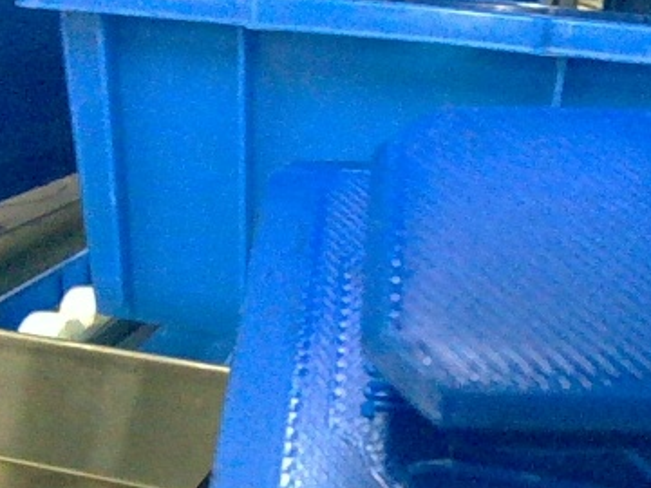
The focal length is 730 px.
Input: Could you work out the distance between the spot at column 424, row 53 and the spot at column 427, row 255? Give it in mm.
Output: 247 mm
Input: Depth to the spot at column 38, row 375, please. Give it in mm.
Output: 322 mm
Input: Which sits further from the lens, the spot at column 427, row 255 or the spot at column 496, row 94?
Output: the spot at column 496, row 94
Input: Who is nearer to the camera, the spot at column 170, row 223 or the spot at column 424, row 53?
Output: the spot at column 424, row 53
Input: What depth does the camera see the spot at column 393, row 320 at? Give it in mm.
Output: 61 mm
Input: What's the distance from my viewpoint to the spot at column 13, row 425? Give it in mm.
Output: 342 mm
